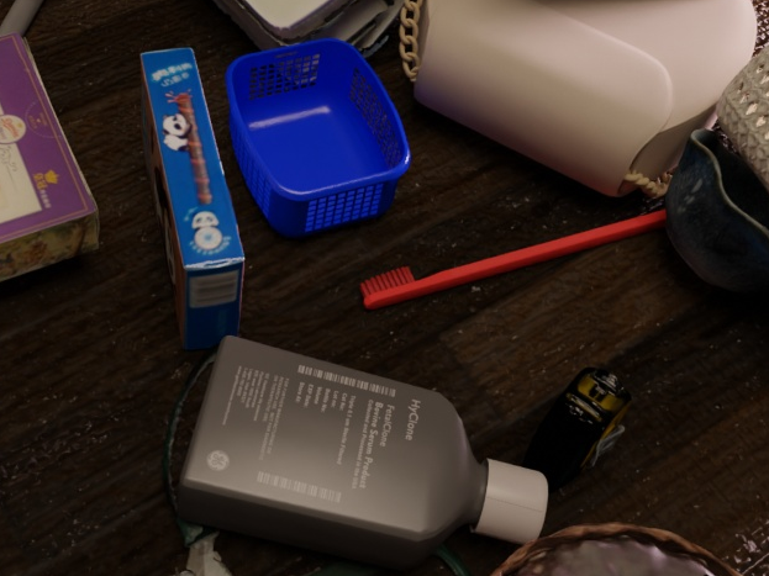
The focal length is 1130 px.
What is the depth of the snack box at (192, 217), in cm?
64.3
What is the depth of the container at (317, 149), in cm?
69.4
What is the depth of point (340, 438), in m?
0.538
